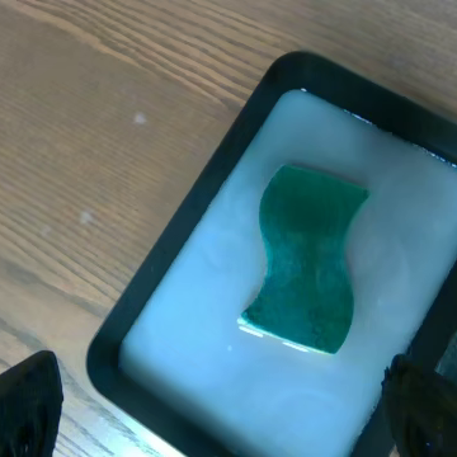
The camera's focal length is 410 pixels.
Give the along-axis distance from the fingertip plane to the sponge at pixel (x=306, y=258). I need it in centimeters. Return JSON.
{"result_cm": 16.3}
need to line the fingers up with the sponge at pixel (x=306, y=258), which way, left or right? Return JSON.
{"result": "right"}
